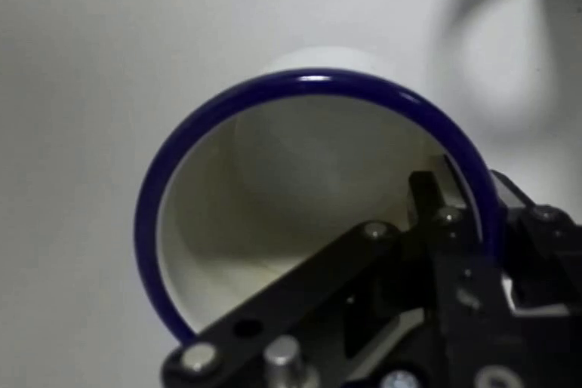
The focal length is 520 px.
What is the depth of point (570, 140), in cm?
21.7
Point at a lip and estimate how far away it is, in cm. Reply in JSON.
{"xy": [339, 82], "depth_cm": 13.0}
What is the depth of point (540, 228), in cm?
12.5
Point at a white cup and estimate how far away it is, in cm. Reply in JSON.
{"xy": [285, 164], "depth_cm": 20.0}
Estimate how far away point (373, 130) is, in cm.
19.5
